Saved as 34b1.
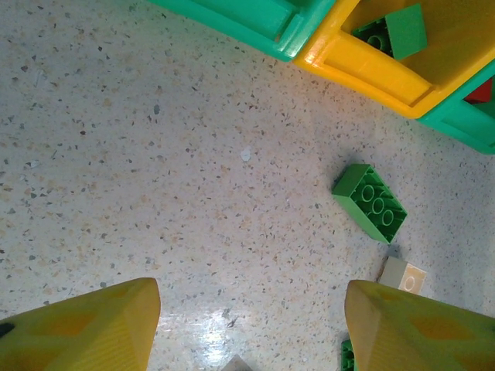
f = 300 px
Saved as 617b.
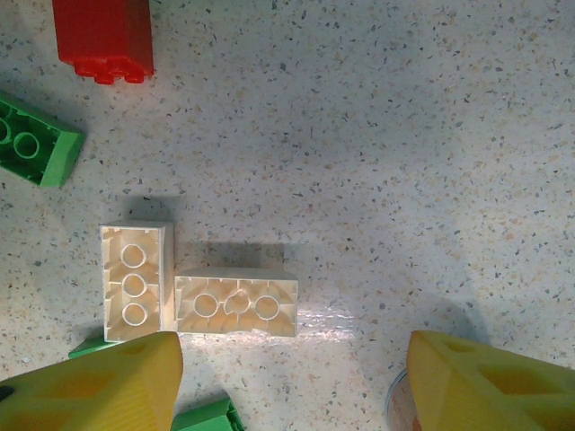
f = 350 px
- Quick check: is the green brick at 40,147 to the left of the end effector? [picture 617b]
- yes
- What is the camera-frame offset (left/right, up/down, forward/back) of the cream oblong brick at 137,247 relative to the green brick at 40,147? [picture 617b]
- 4.7 centimeters to the right / 5.1 centimeters down / 0.5 centimeters forward
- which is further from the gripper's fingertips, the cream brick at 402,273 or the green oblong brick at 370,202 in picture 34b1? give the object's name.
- the cream brick
